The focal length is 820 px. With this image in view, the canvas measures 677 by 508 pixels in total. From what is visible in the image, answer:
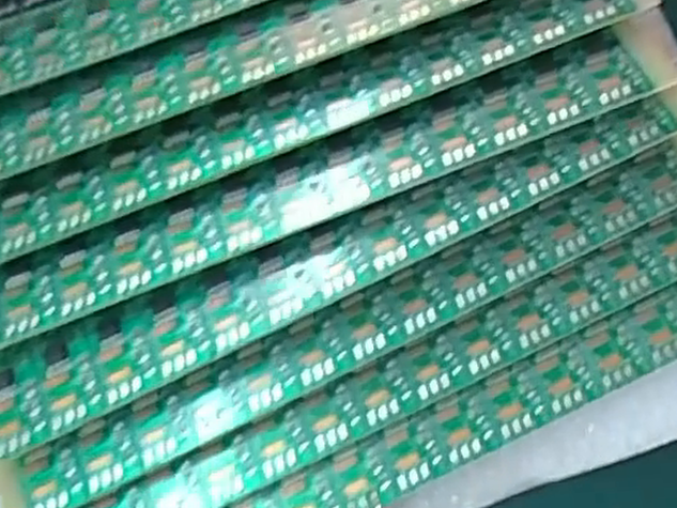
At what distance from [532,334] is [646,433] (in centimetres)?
3.3

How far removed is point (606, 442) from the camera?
17.0 centimetres

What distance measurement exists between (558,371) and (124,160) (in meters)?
0.10

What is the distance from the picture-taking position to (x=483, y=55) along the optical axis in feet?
0.58

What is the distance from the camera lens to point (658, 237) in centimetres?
17.4

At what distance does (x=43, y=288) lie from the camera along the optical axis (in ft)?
0.59

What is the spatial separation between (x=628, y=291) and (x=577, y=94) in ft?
0.14

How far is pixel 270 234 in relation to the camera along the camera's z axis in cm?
17.3

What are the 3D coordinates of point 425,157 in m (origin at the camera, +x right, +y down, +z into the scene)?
(0.018, -0.020, 0.173)

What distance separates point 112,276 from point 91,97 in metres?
0.04

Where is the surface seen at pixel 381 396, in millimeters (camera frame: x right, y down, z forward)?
(9, 30, 174)

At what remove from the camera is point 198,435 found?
6.78 inches

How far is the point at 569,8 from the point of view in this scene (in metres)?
0.18

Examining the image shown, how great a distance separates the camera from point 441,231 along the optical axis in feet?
0.56

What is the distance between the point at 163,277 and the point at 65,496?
49 mm

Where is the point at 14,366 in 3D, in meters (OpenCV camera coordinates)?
(-0.068, 0.024, 0.179)

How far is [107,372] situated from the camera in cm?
17.4

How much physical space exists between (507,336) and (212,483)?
0.07 m
